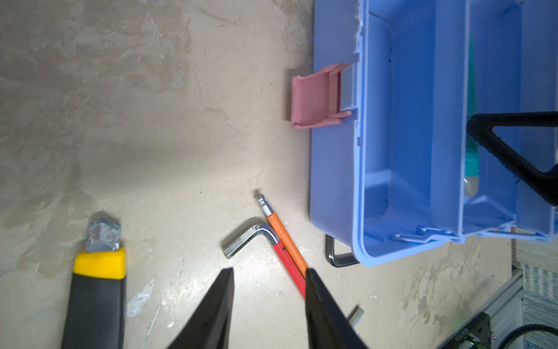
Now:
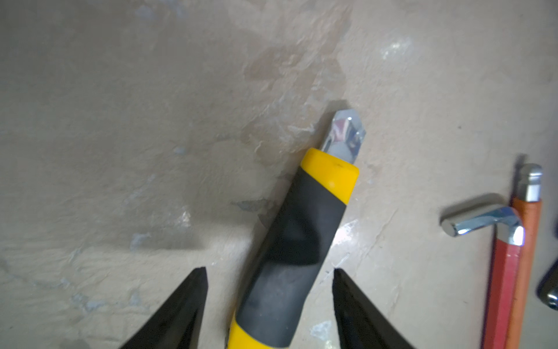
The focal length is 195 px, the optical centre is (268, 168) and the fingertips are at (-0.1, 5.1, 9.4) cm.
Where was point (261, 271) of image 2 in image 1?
out of view
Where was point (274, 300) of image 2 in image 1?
out of view
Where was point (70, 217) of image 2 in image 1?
out of view
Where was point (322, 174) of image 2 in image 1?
[87, 270]
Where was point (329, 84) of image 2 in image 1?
[82, 206]
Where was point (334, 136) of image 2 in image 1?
[93, 239]
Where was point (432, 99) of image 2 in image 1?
[170, 185]
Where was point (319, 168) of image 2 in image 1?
[83, 266]
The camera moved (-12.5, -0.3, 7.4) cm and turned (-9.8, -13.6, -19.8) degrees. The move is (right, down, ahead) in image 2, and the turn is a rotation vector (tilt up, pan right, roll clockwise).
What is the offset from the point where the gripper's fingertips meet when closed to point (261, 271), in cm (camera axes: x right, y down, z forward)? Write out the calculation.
Same point in image 1: out of view, so can't triangulate
Depth ≈ 10.2 cm
Right of the camera ≈ -0.4 cm
Down from the camera ≈ 5.0 cm
From the fingertips = (right, down, depth) - fingertips = (-0.4, 5.0, 10.2) - (-0.1, 5.1, 9.4) = (-0.3, -0.1, 0.8) cm
Between the fingers? maybe
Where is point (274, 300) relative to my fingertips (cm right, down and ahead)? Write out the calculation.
Same point in image 1: out of view, so can't triangulate
Depth ≈ 10.4 cm
Right of the camera ≈ 0.4 cm
Down from the camera ≈ 6.6 cm
From the fingertips = (right, down, depth) - fingertips = (0.4, 6.6, 10.4) - (-0.1, 5.1, 9.4) = (0.5, 1.5, 1.0) cm
Between the fingers? maybe
